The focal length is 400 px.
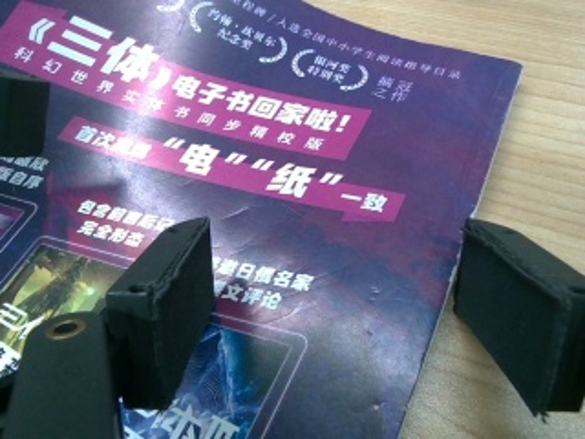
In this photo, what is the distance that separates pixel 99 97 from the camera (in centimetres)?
14.8

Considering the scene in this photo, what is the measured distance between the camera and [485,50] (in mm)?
157

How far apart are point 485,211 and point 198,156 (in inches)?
3.63

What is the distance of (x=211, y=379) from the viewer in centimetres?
9.4

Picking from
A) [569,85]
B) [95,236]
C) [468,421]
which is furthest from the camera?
[569,85]

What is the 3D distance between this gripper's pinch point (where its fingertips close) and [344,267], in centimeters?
1.0

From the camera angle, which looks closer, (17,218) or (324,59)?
(17,218)

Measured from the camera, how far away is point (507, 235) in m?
0.08

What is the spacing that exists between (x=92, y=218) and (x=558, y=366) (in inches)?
4.86

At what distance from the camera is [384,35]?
0.507 ft

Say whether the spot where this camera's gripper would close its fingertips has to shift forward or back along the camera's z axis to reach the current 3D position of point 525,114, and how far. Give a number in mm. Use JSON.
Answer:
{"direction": "forward", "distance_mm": 25}

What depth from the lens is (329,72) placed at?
14.7 cm

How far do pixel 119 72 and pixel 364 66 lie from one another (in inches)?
3.64

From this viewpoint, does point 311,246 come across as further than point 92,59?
No

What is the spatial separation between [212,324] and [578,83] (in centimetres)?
15.2

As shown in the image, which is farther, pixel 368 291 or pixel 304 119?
pixel 304 119

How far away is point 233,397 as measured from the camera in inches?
3.61

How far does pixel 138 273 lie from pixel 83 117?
0.10 metres

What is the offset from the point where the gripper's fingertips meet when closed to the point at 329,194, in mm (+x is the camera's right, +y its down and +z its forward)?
(0, -14, 6)

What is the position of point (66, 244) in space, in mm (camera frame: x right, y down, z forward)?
(-67, 7, 120)

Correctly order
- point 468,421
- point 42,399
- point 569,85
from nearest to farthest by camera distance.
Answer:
point 42,399
point 468,421
point 569,85

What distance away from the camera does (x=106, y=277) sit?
0.369 feet

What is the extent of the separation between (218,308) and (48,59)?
4.68 inches

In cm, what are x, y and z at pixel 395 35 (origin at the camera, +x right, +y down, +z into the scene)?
(4.4, -7.9, 16.9)

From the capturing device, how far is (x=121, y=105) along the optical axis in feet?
0.48

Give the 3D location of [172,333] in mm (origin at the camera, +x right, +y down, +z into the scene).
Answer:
(-20, 19, 67)

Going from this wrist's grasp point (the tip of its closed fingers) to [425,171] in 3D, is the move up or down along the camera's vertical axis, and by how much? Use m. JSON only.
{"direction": "up", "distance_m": 0.021}
